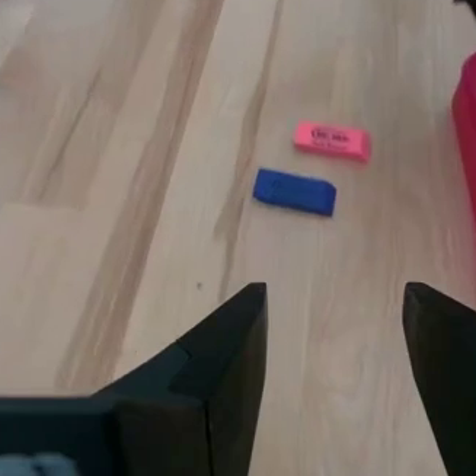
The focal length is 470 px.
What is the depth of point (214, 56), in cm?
34.8
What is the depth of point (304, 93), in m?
0.334
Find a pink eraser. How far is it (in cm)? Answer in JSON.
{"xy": [323, 139], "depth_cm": 30.8}
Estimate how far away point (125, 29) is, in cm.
35.7
